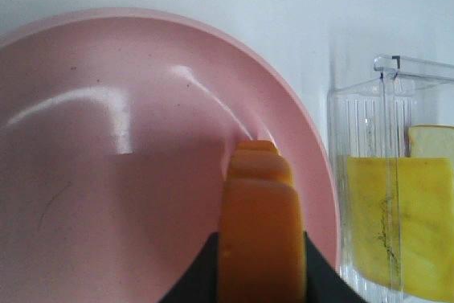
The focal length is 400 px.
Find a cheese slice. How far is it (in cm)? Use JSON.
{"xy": [402, 194], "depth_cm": 23.2}
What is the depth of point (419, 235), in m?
0.23
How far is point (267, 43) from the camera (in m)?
0.23
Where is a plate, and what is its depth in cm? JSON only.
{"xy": [129, 106], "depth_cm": 17.2}
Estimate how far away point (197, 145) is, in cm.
19.5
